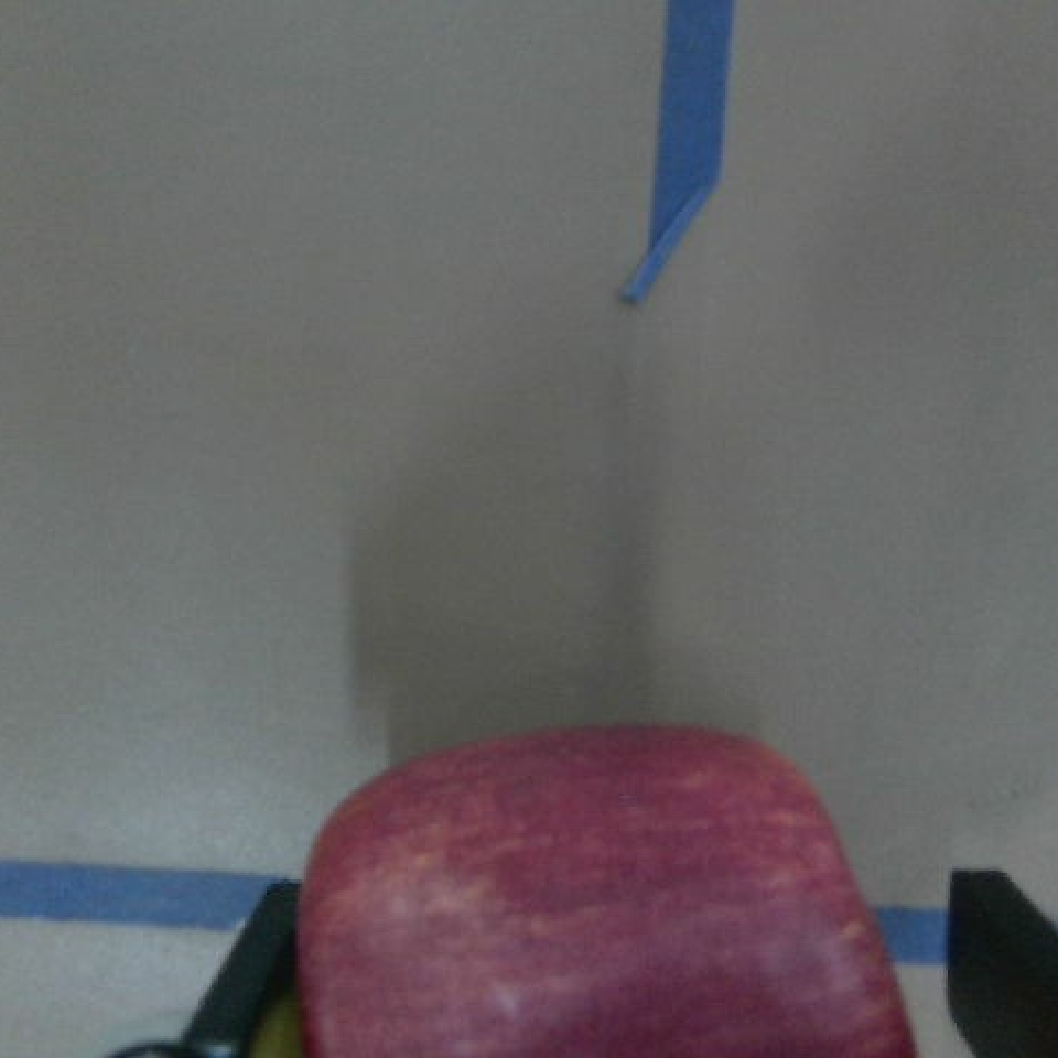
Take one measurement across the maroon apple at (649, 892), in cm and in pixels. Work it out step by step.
True span ≈ 6.5 cm
Opposite edges: (305, 892), (856, 892)
Span in the image = 856 − 305 = 551 px
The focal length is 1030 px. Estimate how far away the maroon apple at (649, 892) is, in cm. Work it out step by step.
Distance = focal length × true span / span in the image = 1030 × 6.5 / 551 = 12.2 cm
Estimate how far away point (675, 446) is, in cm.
15.8
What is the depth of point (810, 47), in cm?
15.1
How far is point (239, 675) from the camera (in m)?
0.163
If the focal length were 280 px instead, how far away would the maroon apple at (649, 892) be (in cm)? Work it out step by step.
Distance = focal length × true span / span in the image = 280 × 6.5 / 551 = 3.3 cm
